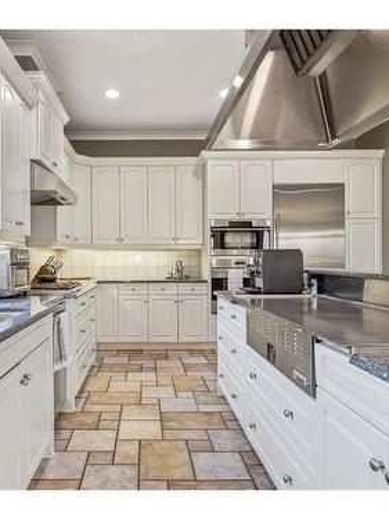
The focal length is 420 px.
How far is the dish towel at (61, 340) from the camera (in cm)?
275.2
